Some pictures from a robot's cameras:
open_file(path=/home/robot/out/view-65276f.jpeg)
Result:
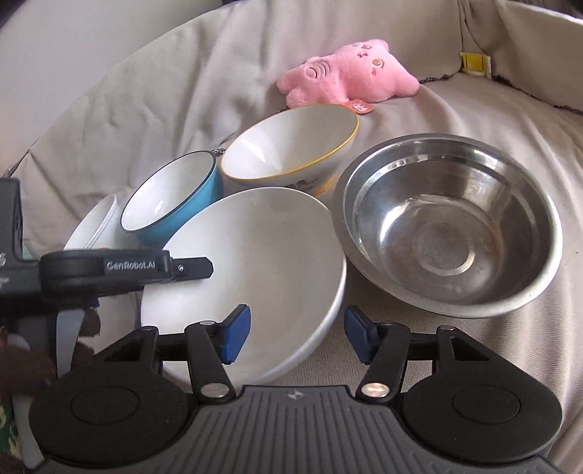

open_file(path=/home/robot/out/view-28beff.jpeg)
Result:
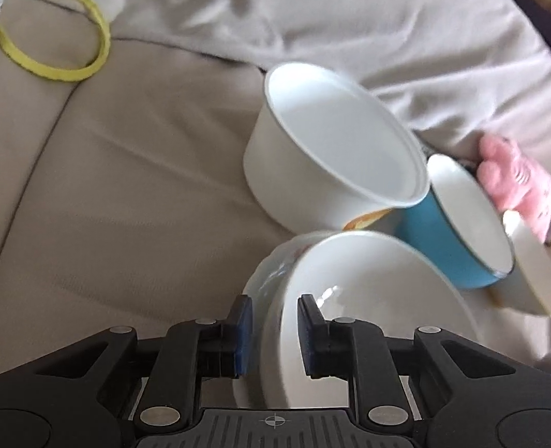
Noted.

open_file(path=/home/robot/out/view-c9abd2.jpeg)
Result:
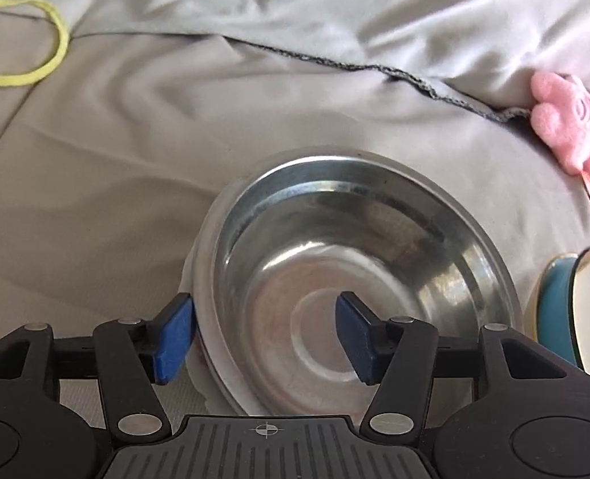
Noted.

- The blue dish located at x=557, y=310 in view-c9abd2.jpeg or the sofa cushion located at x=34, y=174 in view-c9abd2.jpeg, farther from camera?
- The sofa cushion
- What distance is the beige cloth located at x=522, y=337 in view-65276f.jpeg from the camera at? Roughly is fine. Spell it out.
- Fourteen centimetres
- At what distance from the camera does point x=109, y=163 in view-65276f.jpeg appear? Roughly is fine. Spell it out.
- Forty-six centimetres
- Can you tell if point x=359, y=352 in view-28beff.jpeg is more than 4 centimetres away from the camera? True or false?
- True
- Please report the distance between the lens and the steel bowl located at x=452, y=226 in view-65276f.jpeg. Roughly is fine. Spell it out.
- Twenty-one centimetres
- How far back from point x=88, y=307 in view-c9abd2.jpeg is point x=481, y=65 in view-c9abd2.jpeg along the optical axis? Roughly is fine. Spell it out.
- Twenty-five centimetres
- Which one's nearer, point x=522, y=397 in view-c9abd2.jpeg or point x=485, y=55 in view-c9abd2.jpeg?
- Point x=522, y=397 in view-c9abd2.jpeg
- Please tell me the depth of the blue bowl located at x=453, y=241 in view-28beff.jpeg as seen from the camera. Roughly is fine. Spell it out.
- Twenty-nine centimetres
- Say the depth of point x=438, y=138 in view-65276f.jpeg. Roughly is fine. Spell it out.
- Twenty-one centimetres
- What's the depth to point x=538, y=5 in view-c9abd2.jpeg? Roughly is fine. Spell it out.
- Forty-one centimetres
